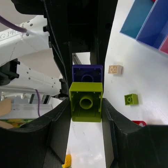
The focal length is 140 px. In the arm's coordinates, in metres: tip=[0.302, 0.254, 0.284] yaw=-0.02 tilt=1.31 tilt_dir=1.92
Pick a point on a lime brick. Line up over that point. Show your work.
Lime brick: at (86, 106)
Going straight down, the gripper lands at: (86, 100)
Gap right in the image ≈ 0.010 m
Gap up in the image ≈ -0.008 m
Image right, in the arm's axes = (cos(yaw), sin(yaw)) = (cos(-0.02), sin(-0.02)) = (1.000, -0.020)
Image up, in the arm's axes = (-sin(yaw), cos(yaw)) = (0.020, 1.000)
Move = gap right * image right + gap up * image up = 0.010 * (1.000, -0.020) + (-0.008) * (0.020, 1.000) = (0.010, -0.008) m
Target = tip + move = (0.302, 0.254) + (0.010, -0.008) = (0.312, 0.246) m
Length of the move = sqrt(0.010^2 + (-0.008)^2) = 0.013 m
Lined up before the move (within 0.02 m)? 0.013 < 0.02, so yes
